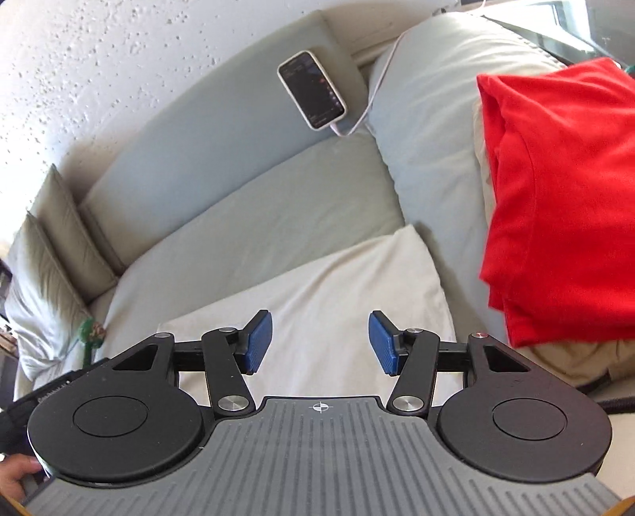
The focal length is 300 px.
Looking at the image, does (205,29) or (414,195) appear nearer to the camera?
(414,195)

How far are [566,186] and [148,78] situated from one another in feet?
2.830

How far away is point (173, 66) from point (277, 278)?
0.627 m

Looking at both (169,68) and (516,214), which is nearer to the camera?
(516,214)

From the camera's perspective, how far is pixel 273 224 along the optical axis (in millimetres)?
475

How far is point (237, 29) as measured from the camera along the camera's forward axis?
531mm

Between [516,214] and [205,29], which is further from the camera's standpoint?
[205,29]

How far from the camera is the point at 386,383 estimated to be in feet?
0.725

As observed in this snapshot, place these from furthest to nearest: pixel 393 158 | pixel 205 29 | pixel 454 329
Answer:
pixel 205 29 > pixel 393 158 > pixel 454 329

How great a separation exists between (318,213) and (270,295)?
141 mm

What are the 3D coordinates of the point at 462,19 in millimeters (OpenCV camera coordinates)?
(266, -449, 391)

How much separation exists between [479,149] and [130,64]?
0.820m

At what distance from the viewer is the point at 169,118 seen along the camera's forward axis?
0.585m

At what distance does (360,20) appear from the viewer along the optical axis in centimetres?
53.9

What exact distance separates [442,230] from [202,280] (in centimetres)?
39.4

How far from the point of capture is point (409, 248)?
0.963ft

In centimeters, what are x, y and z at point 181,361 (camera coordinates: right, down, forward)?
(-4.6, 3.5, 8.3)

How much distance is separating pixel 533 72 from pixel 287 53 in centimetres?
45.3

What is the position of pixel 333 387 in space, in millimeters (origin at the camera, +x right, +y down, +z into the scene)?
(8, 120, 242)

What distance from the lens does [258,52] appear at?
50.1cm

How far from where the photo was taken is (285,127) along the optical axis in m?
0.567

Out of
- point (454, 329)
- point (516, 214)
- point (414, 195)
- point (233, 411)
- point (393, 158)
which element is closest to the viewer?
point (233, 411)

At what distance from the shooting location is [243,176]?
629 millimetres
